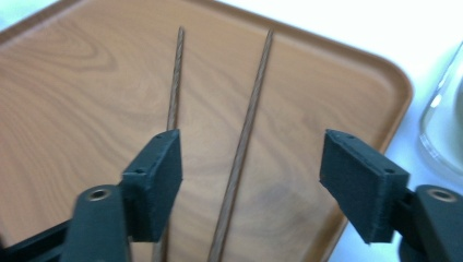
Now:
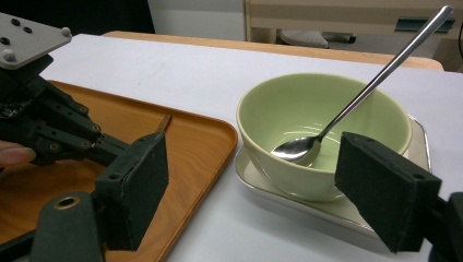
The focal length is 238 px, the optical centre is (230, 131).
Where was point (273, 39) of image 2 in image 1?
out of view
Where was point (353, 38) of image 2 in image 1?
out of view
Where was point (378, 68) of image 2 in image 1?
out of view
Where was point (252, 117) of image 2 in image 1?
out of view
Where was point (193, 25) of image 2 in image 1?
out of view
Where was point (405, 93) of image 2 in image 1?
out of view
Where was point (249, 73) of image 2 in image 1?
out of view
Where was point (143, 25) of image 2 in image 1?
out of view
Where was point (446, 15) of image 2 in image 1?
out of view
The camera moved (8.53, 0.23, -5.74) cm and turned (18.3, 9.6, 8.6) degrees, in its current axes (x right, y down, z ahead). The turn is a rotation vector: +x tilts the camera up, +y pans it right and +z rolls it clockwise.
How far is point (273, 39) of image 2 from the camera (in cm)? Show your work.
Same point in image 1: out of view, so can't triangulate
Depth by eye ≈ 193.3 cm
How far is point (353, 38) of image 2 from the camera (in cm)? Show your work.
Same point in image 1: out of view, so can't triangulate
Depth by eye ≈ 188.3 cm
